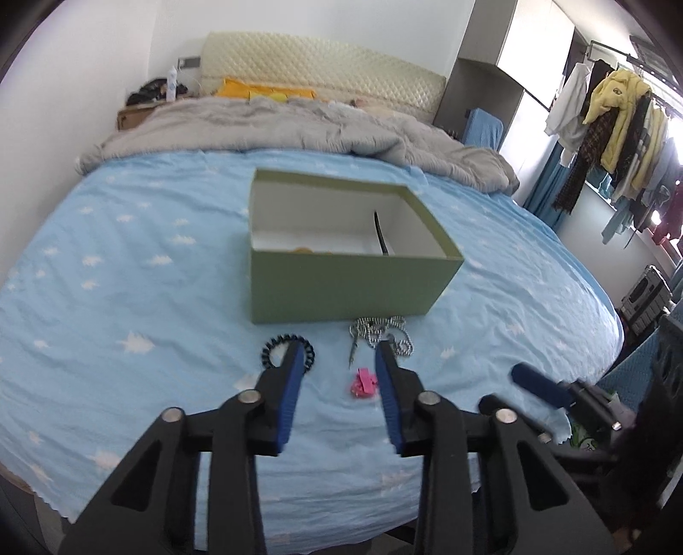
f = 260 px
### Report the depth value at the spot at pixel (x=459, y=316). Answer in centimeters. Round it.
It's about 37 cm away.

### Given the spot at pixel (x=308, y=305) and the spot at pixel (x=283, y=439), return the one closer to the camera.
Pretty sure it's the spot at pixel (x=283, y=439).

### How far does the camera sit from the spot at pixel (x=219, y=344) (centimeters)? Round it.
Depth: 25 cm.

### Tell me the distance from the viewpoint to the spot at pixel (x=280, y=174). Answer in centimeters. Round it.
Looks like 33 cm.

